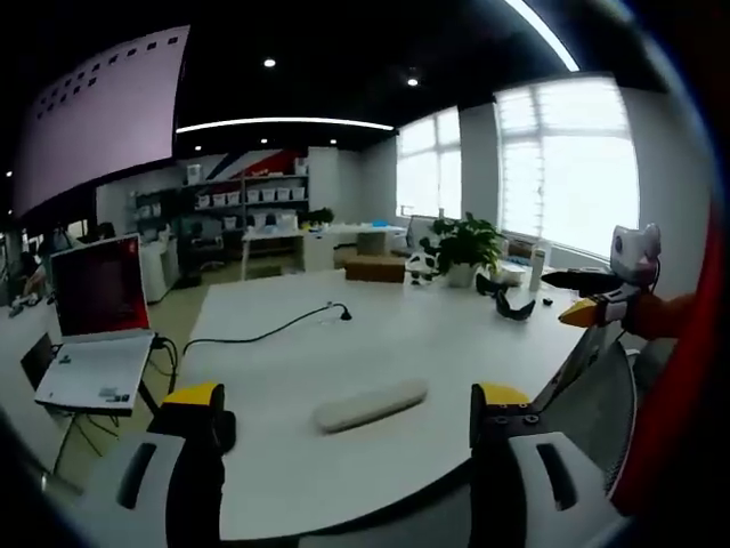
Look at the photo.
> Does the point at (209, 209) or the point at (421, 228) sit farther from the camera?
the point at (209, 209)
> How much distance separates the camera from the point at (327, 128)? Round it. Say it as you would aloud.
eighteen feet
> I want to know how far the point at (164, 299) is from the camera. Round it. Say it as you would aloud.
nine feet
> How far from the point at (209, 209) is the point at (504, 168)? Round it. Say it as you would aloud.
twenty feet
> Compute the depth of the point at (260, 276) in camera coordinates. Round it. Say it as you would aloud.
twelve feet
